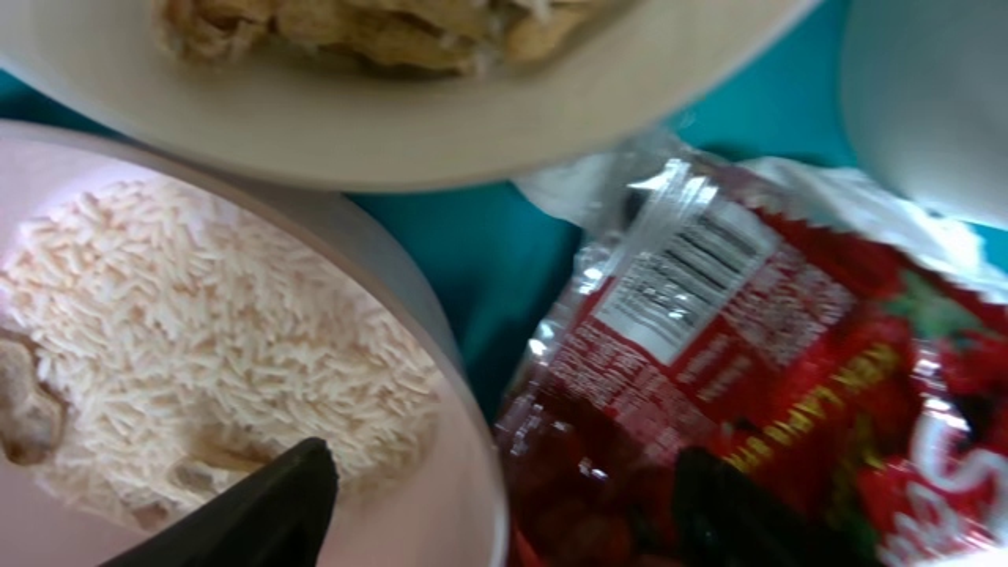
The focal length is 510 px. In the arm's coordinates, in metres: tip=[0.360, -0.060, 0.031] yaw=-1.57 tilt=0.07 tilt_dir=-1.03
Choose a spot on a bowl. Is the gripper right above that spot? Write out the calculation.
Bowl: at (438, 517)
Where the gripper would land: (494, 383)
Error right in the picture ≈ -0.013 m
Error up in the picture ≈ -0.023 m
Picture right, in the arm's axes = (cos(yaw), sin(yaw)) = (cos(-1.57), sin(-1.57)) = (0.001, -1.000)
Picture up, in the arm's axes = (-sin(yaw), cos(yaw)) = (1.000, 0.001)
Move = error right × picture right + error up × picture up = -0.013 × (0.001, -1.000) + (-0.023) × (1.000, 0.001) = (-0.023, 0.013) m
Target = tip + move = (0.360, -0.060) + (-0.023, 0.013) = (0.337, -0.047) m
Distance to move = √((-0.023)² + 0.013²) = 0.026 m
Lined up (within 0.02 m)? 0.026 ≥ 0.02, so no
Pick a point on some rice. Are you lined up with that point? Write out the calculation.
Rice: at (222, 353)
Where the gripper would land: (494, 383)
Error right in the picture ≈ -0.057 m
Error up in the picture ≈ 0.013 m
Picture right, in the arm's axes = (cos(yaw), sin(yaw)) = (cos(-1.57), sin(-1.57)) = (0.001, -1.000)
Picture up, in the arm's axes = (-sin(yaw), cos(yaw)) = (1.000, 0.001)
Move = error right × picture right + error up × picture up = -0.057 × (0.001, -1.000) + 0.013 × (1.000, 0.001) = (0.013, 0.057) m
Target = tip + move = (0.360, -0.060) + (0.013, 0.057) = (0.373, -0.003) m
Distance to move = √(0.013² + 0.057²) = 0.058 m
Lined up (within 0.02 m)? 0.058 ≥ 0.02, so no
